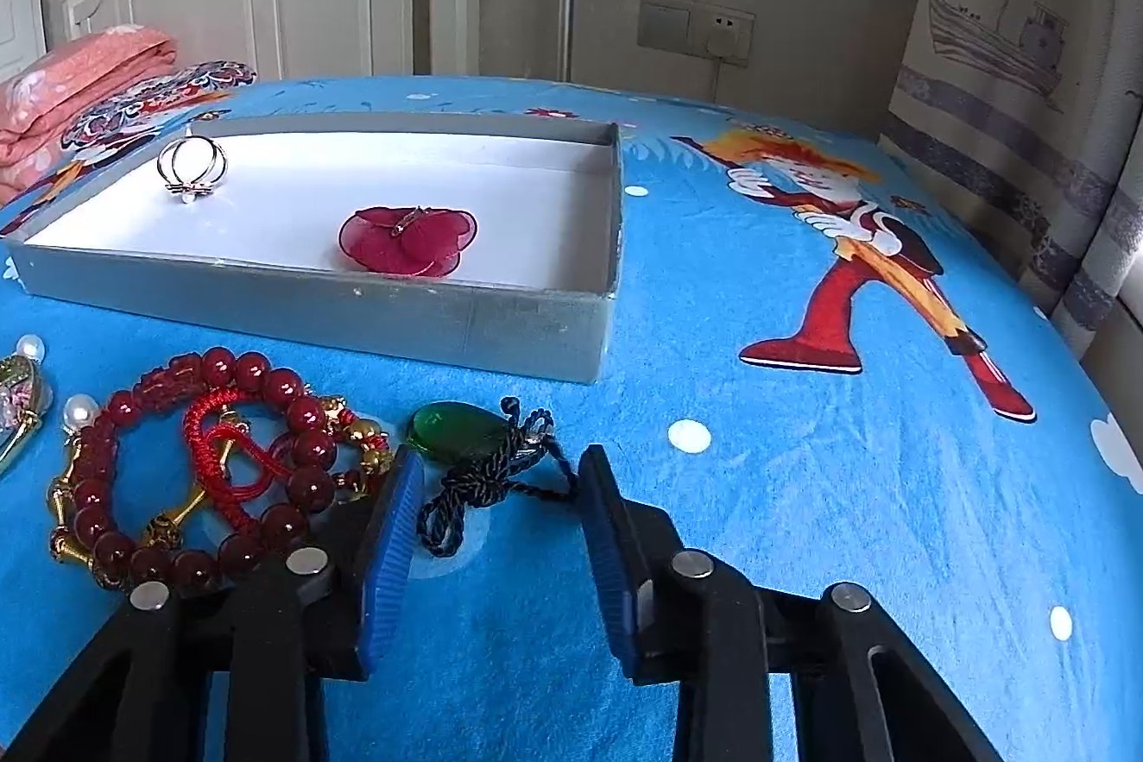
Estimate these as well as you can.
If the image is given a quarter turn clockwise, would the green pendant at x=449, y=432 end up below or above the loose pearl at x=82, y=411?
Below.

Would pushing the loose pearl at x=82, y=411 to the left, as seen from the camera, move it toward the green pendant at x=449, y=432?
No.

